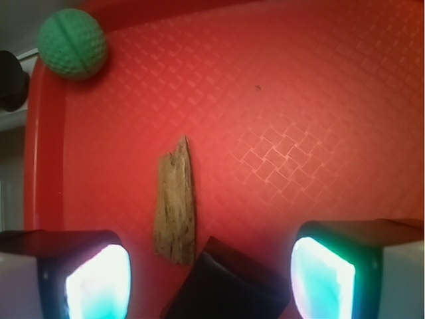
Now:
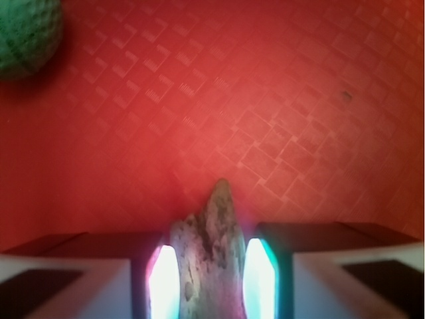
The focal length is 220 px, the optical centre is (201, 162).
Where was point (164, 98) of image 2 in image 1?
[160, 90]
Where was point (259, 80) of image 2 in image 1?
[211, 80]
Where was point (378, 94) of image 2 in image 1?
[278, 86]
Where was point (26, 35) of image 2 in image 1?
[89, 56]
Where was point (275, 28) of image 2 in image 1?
[222, 51]
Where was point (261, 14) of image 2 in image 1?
[215, 43]
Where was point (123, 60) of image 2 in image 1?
[139, 70]
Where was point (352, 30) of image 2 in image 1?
[267, 49]
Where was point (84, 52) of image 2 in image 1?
[118, 65]
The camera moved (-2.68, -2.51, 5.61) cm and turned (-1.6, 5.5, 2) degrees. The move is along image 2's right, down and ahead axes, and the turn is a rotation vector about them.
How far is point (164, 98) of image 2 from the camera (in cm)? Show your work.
Match in image 1: (160, 90)
Lens distortion: small
With the camera's turn undone = (160, 90) rotated by (1.6, -5.5, -2) degrees = (134, 83)
Parallax in x = 134 - 164 = -30 px
Pixels from centre = 134 - 201 = -67 px
Depth = (focal length · move right - pixels from centre · move ahead) / parallax = (220 · (-2.68) - (-67) · 5.61) / (-30) = (-589.6 - (-375.87)) / (-30) = -213.73 / (-30) = 7.1 cm
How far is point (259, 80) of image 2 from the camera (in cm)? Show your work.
Match in image 1: (211, 80)
Lens distortion: small
With the camera's turn undone = (211, 80) rotated by (1.6, -5.5, -2) degrees = (187, 73)
Parallax in x = 187 - 259 = -72 px
Pixels from centre = 187 - 201 = -14 px
Depth = (focal length · move right - pixels from centre · move ahead) / parallax = (220 · (-2.68) - (-14) · 5.61) / (-72) = (-589.6 - (-78.54)) / (-72) = -511.06 / (-72) = 7.1 cm
